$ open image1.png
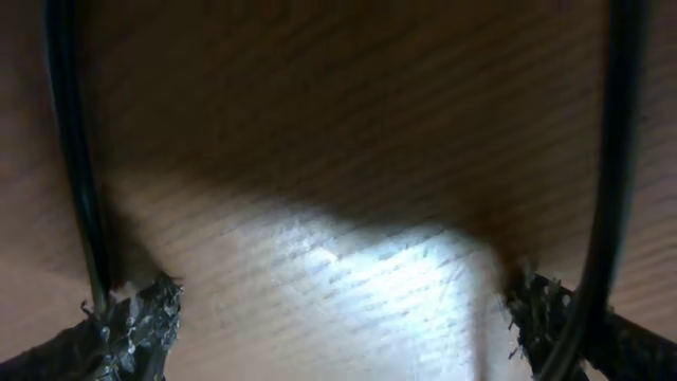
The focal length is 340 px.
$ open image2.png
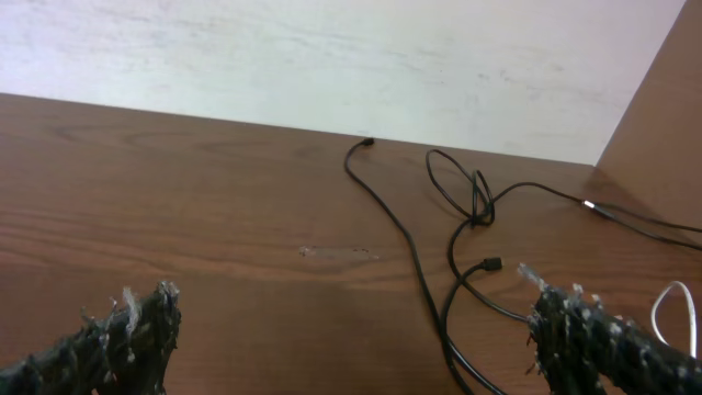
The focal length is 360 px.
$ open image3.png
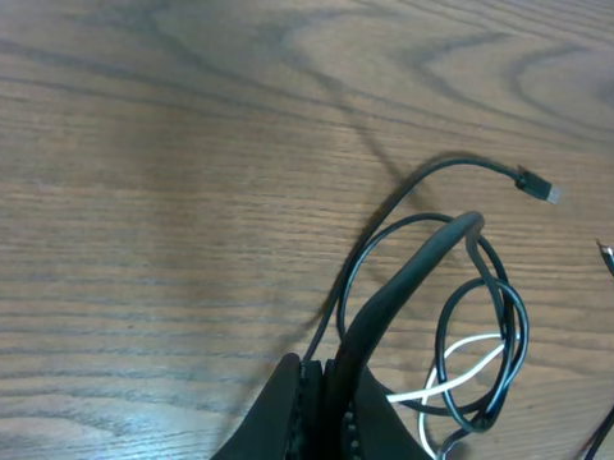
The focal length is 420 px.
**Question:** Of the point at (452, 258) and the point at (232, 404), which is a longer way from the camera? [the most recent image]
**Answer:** the point at (452, 258)

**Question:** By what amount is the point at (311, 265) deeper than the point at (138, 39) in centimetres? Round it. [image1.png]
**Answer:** 2 cm

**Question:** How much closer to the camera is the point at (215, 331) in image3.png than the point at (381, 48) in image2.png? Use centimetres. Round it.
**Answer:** 29 cm

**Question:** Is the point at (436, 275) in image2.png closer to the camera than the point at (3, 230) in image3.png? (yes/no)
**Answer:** no

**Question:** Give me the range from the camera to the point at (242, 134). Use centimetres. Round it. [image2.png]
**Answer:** 56 cm

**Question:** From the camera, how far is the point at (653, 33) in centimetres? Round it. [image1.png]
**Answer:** 7 cm

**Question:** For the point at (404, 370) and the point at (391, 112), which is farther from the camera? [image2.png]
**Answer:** the point at (391, 112)

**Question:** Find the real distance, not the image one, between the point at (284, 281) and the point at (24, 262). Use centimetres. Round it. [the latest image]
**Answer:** 15 cm

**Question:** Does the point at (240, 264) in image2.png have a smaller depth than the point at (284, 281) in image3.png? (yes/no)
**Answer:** no

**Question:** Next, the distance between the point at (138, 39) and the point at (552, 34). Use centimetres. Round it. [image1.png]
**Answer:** 8 cm

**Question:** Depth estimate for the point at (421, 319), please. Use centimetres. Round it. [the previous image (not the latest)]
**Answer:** 31 cm

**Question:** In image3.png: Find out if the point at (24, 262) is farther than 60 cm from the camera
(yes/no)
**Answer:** no

